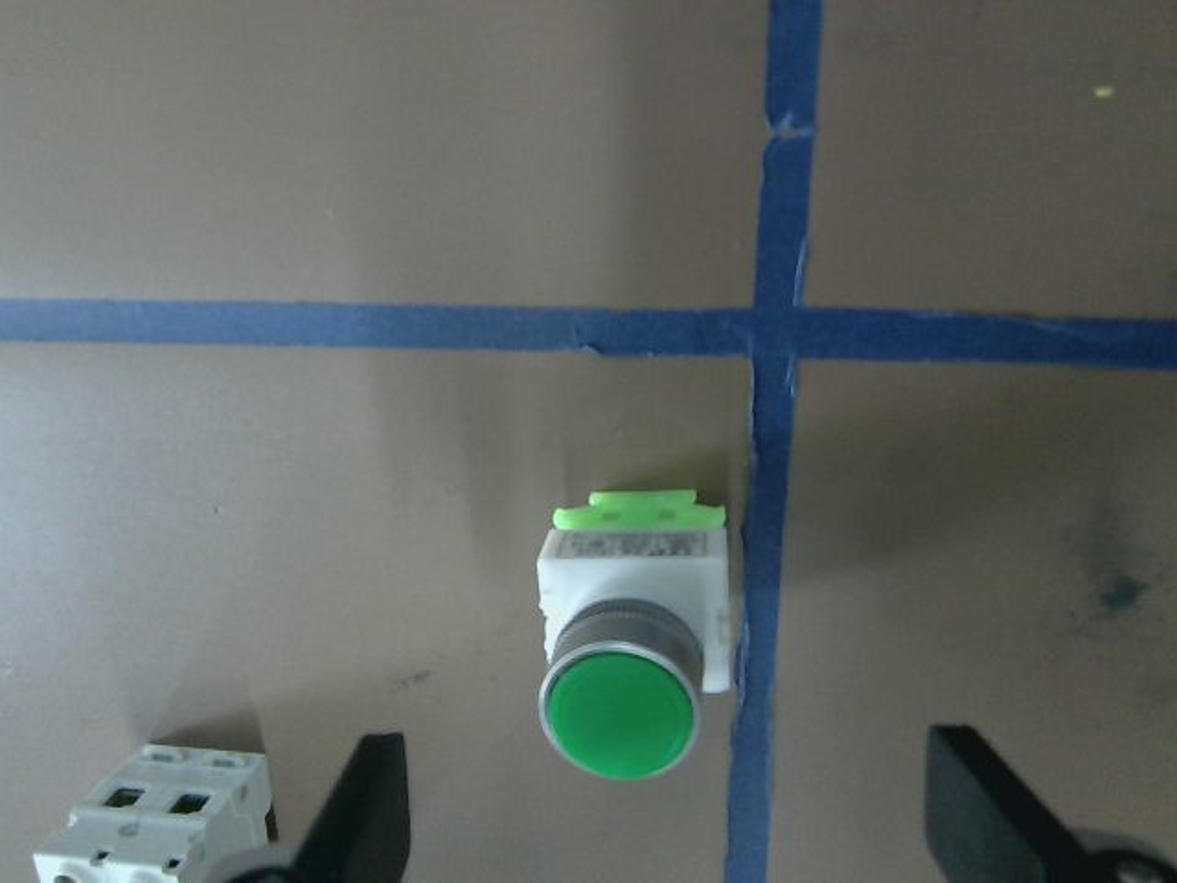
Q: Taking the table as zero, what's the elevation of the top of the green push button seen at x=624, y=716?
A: 61 mm.
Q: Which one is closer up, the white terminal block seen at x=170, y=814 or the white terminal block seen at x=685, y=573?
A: The white terminal block seen at x=685, y=573.
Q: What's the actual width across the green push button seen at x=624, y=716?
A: 24 mm.
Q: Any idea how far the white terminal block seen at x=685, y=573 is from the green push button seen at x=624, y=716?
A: 30 mm.
